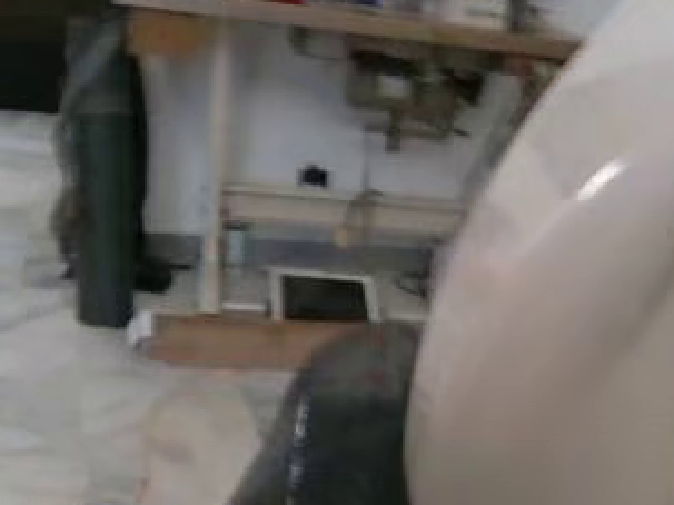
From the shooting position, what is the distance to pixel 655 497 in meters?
0.058

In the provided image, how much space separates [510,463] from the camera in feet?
0.186

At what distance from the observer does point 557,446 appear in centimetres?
5.6

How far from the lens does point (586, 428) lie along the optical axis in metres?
0.056
